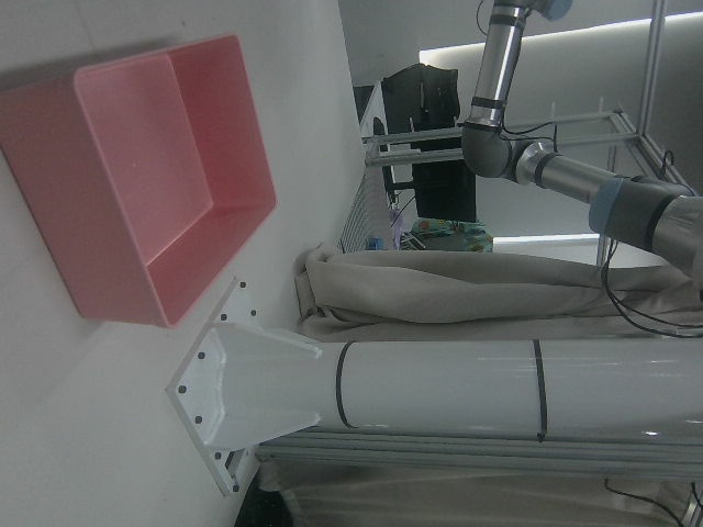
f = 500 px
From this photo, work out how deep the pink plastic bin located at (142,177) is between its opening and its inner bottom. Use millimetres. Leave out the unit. 97
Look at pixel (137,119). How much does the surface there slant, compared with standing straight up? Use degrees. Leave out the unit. 89
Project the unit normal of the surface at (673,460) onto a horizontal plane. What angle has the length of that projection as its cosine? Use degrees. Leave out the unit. 1
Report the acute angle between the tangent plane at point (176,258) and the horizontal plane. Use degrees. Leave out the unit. 88
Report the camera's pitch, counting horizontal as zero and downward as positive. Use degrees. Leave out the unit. 14
